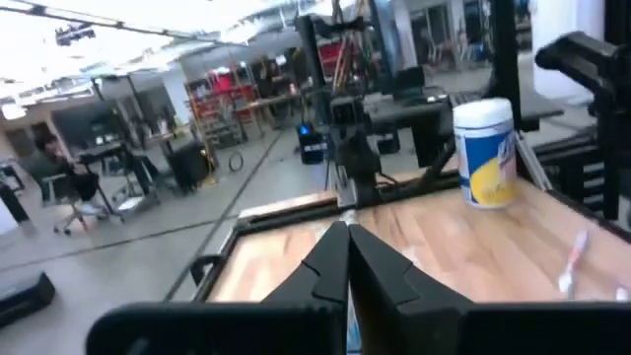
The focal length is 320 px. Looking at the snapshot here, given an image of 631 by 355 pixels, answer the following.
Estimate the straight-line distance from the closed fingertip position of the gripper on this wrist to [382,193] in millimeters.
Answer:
805

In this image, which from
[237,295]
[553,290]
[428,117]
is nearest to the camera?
[553,290]

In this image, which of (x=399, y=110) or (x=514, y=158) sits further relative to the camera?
(x=399, y=110)

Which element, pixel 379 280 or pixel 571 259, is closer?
pixel 379 280

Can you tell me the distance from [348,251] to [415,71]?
147.8cm

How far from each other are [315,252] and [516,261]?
590 mm

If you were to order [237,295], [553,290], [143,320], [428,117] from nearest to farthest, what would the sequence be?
1. [143,320]
2. [553,290]
3. [237,295]
4. [428,117]

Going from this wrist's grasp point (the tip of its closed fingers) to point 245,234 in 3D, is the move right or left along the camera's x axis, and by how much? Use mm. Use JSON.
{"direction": "left", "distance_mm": 222}

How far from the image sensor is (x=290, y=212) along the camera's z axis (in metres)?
0.96

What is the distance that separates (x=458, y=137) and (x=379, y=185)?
295 mm

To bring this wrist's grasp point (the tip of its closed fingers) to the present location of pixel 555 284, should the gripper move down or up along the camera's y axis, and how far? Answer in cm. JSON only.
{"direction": "down", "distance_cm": 13.9}

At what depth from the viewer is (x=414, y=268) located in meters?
0.07

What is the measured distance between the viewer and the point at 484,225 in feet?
2.19

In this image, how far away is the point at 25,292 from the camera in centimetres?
276.8

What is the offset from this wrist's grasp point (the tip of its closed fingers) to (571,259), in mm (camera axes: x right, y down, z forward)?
(402, 109, 404)

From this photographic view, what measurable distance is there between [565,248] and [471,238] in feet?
0.49

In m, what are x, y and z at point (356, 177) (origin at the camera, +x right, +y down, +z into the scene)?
(0.098, -0.008, 0.827)

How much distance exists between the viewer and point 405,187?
2.911 feet

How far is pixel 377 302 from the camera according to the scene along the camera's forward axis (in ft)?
0.23

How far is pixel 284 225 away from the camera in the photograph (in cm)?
91.1

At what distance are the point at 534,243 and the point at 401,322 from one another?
25.65 inches

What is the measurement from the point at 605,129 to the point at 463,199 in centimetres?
42.8

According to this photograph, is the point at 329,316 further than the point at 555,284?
No

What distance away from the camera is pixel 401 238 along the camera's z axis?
70.3 cm

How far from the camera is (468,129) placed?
0.67 m

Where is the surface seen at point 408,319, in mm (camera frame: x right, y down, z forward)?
(15, 23, 53)

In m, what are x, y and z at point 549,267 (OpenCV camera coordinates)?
(0.378, 0.142, 0.515)
